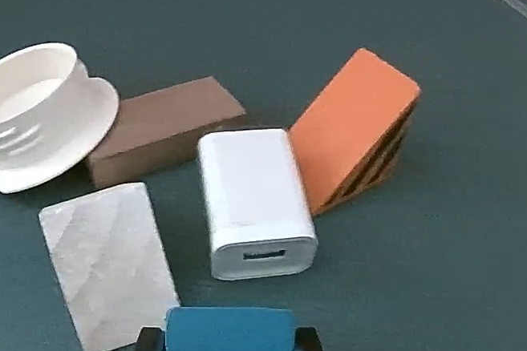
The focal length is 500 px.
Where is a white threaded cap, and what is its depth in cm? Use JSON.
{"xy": [29, 115], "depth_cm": 14.4}
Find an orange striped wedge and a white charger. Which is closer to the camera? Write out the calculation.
Orange striped wedge: at (354, 122), depth ~ 16.1 cm
White charger: at (254, 202), depth ~ 14.0 cm
Compare the depths: 14.0 < 16.1
Closer to the camera: white charger
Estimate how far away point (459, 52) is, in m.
0.26
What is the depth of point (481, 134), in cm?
20.6
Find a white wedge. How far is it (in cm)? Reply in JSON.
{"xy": [109, 253], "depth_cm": 12.8}
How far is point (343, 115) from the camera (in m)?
0.16
